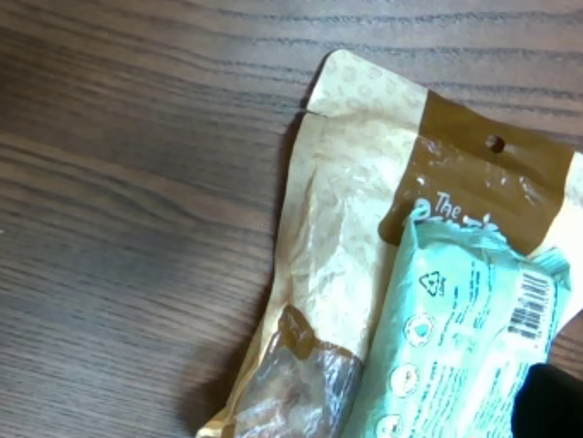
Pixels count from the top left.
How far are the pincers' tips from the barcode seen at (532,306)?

6.6 inches

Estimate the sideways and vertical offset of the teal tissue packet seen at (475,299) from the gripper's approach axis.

right by 3.7 inches, down by 2.0 inches

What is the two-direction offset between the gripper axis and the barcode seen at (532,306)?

right by 4.7 inches, down by 2.3 inches

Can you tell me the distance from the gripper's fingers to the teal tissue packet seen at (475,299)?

5.7 inches

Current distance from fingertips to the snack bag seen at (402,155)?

5.8 inches

